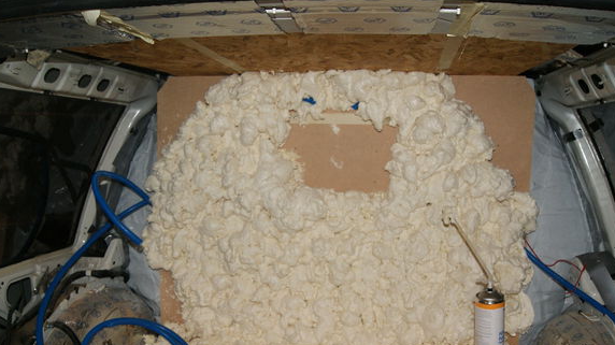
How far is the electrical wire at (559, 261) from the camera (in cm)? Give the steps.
Opposite edges: (524, 242), (582, 270)
Actual size ~ 16.6 cm
Size in the image = sqrt((582 - 524)**2 + (270 - 242)**2) = 64 px
Focal length ~ 520 px
Distance = focal length * actual size / size in the image = 520 * 16.6 / 64 = 134.9 cm
